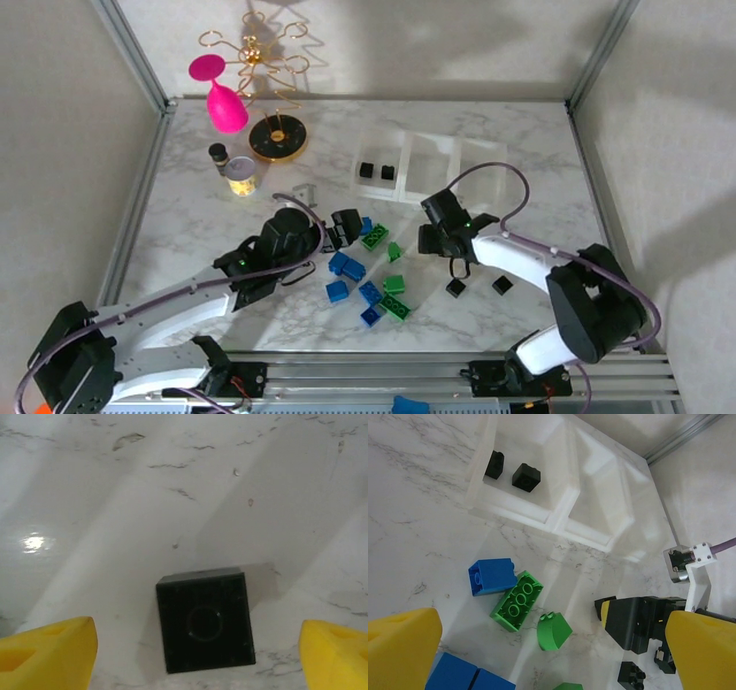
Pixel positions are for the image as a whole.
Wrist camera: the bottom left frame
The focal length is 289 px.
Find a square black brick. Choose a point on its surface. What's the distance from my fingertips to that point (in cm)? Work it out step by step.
Where the fingertips would meet: pixel (198, 633), depth ≈ 9.3 cm
Square black brick: pixel (206, 621), depth ≈ 10.1 cm
Forward = object depth - fingertip depth = 10.1 - 9.3 = 0.8 cm
Right of the fingertips ≈ 0.3 cm
Down from the fingertips ≈ -0.1 cm
Distance = √(forward² + right² + down²) = √(0.8² + 0.3² + (-0.1)²) = 0.9 cm
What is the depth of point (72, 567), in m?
0.125
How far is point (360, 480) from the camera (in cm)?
12.1
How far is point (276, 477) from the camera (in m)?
0.122
